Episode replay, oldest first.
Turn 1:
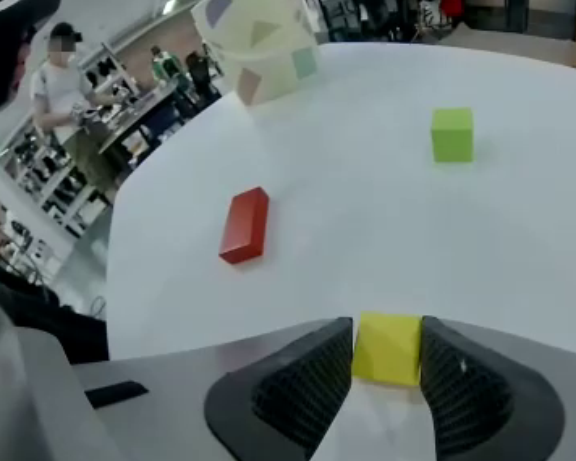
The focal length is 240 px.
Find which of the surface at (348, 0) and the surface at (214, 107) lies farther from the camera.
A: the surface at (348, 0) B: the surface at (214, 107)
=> A
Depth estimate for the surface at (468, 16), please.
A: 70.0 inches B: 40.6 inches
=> A
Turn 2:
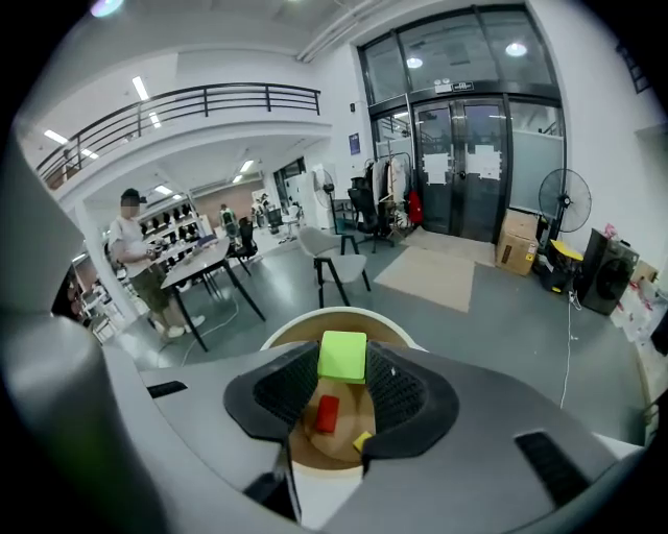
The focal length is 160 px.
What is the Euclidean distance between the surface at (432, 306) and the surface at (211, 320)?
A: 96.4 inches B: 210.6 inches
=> A
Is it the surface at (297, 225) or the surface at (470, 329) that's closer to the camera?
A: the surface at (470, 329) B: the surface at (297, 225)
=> A
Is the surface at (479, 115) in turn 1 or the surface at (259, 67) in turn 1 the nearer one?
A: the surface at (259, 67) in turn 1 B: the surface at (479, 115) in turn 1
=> B
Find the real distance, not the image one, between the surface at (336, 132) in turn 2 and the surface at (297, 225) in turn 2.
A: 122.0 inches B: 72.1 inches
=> A
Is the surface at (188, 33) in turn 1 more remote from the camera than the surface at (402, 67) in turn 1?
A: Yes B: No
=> A
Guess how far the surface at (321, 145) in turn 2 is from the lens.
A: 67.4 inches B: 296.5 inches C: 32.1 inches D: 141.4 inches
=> D
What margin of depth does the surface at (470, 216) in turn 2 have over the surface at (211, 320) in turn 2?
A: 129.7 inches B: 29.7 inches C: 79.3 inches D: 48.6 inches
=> B
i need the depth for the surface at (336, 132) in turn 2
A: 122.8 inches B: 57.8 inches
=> A
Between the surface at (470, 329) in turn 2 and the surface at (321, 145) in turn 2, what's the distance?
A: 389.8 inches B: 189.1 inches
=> B
